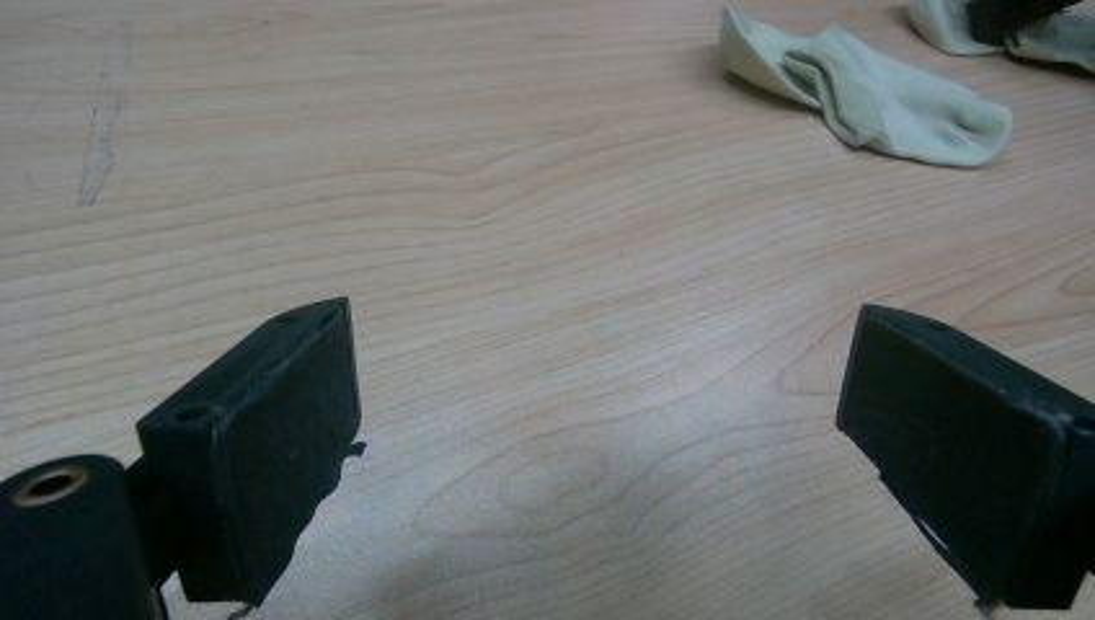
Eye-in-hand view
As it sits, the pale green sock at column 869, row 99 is 1.0 inches tall.
